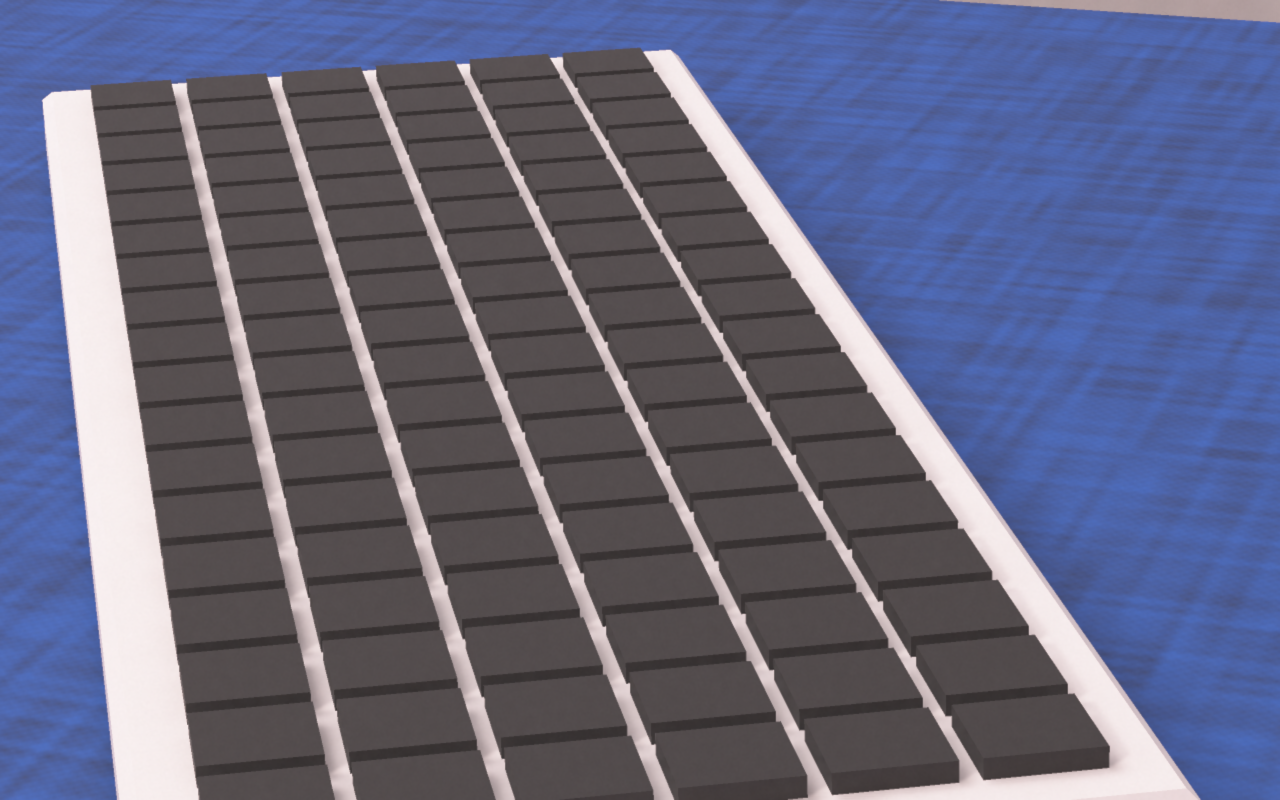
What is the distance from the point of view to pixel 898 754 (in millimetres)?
482

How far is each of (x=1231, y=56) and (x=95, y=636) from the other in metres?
0.363

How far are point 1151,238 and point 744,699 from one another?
0.251 metres

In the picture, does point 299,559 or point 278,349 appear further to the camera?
point 278,349

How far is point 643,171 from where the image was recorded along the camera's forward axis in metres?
0.715

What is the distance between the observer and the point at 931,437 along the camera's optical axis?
59.2 cm

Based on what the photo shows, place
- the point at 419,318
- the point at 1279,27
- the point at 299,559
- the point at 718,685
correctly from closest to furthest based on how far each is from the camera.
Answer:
the point at 718,685 → the point at 299,559 → the point at 419,318 → the point at 1279,27

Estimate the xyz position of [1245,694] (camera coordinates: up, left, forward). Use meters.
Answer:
(-0.040, -0.083, 0.536)

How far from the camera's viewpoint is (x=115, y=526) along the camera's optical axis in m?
0.566

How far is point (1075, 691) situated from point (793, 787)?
0.048m

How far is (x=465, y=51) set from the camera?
0.862 m

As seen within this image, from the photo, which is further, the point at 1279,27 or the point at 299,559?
the point at 1279,27

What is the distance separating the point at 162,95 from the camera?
77.1cm

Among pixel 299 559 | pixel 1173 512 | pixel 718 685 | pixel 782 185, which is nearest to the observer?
pixel 718 685

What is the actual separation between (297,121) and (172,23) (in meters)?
0.147

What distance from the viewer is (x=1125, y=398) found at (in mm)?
646

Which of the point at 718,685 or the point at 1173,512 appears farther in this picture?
the point at 1173,512

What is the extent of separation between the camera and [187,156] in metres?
0.732

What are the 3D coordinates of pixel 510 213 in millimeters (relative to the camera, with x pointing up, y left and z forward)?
(33, 23, 693)

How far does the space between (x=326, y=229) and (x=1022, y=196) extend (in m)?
0.141

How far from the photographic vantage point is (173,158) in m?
0.732

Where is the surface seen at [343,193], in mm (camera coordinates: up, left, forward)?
(37, 53, 707)

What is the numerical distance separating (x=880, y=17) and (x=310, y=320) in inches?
10.74
